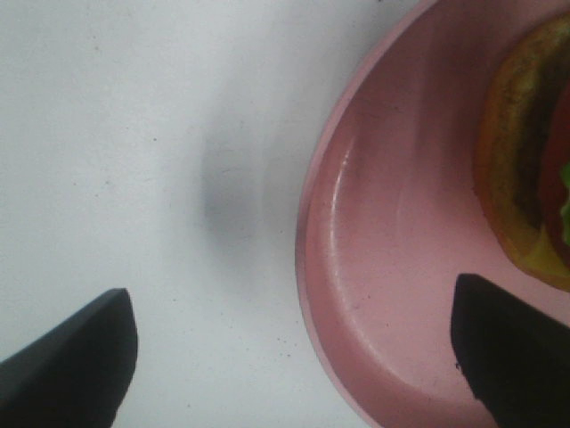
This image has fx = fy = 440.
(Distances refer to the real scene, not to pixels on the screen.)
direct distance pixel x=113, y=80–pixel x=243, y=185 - 5.7 centimetres
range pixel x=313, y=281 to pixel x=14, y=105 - 12.1 centimetres
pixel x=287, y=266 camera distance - 17.4 centimetres
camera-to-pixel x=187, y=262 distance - 17.0 centimetres
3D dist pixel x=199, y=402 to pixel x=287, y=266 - 7.0 centimetres
